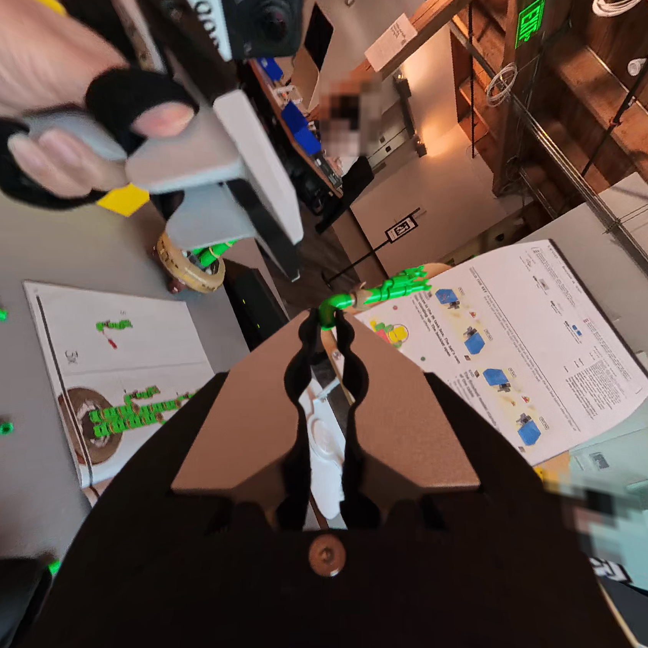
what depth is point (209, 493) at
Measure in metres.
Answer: 0.06 m.
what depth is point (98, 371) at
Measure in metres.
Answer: 0.31 m.
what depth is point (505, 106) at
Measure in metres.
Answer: 4.28 m.
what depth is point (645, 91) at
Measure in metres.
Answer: 2.97 m.
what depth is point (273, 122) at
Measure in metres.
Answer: 2.21 m.
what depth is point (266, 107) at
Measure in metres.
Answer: 2.31 m.
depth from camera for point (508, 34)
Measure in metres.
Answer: 3.39 m.
